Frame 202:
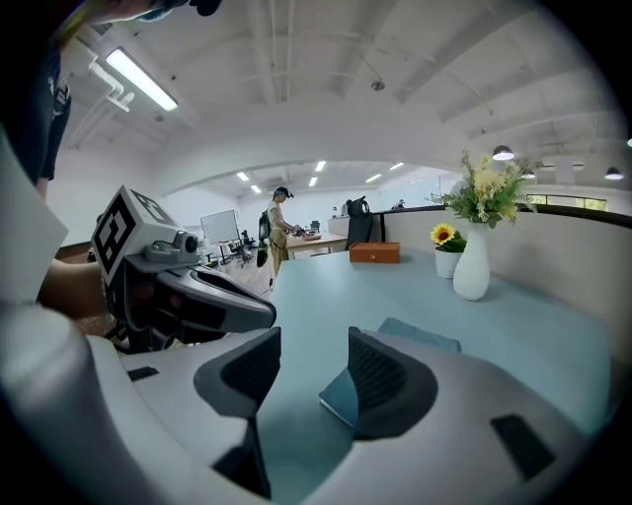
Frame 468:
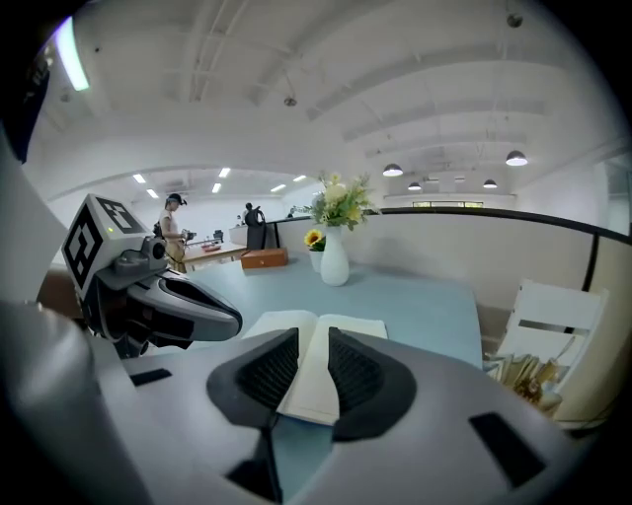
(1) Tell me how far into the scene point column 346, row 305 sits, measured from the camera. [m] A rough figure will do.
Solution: 0.4 m.
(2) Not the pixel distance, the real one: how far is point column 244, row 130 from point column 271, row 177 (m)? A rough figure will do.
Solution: 2.8 m.
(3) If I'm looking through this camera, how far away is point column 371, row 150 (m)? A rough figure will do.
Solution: 3.8 m.
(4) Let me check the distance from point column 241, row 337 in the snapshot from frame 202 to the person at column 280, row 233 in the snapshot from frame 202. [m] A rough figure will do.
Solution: 2.0 m.
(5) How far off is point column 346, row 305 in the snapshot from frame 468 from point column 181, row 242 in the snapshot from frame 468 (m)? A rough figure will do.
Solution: 2.0 m.
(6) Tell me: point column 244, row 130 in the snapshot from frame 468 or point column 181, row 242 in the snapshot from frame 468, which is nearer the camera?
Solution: Point column 181, row 242 in the snapshot from frame 468.
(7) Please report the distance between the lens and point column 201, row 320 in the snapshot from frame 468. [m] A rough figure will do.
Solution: 0.1 m.
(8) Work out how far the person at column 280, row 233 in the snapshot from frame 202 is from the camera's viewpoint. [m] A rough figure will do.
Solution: 2.0 m.
